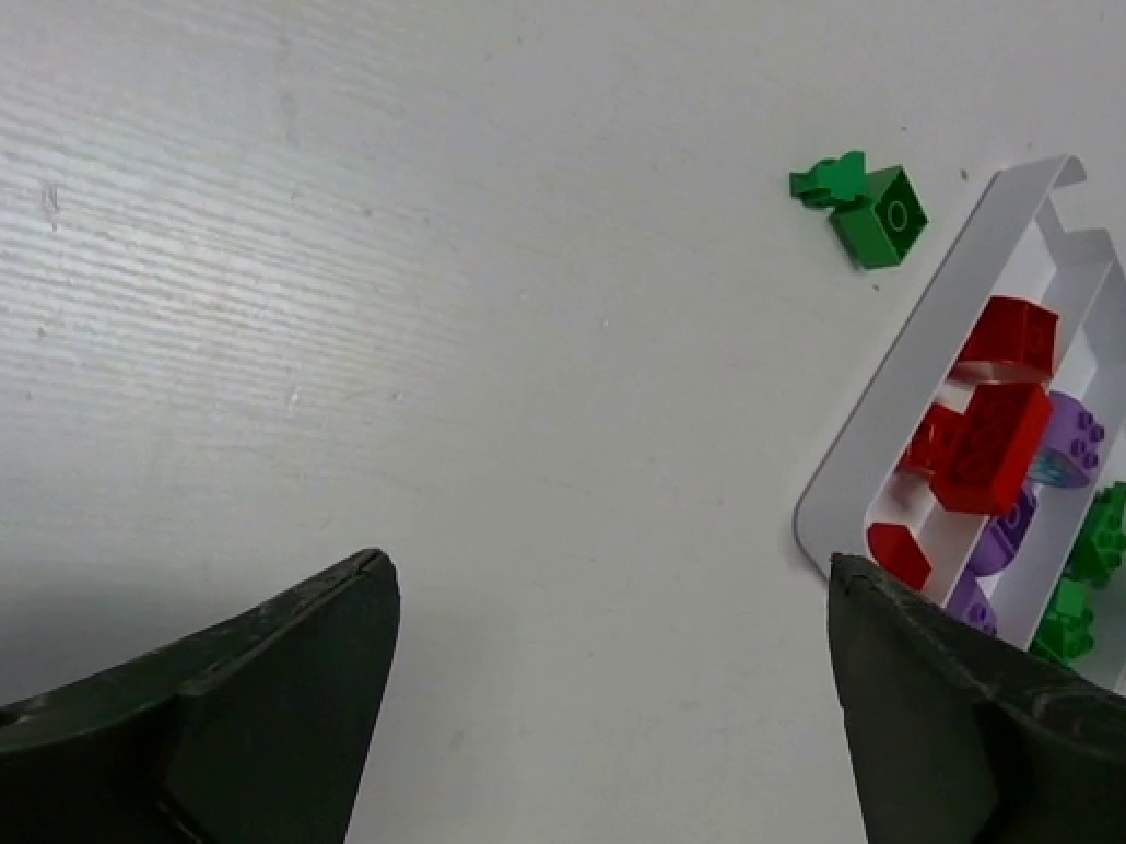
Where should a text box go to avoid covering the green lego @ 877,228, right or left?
Left
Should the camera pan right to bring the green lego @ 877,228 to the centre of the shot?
Yes
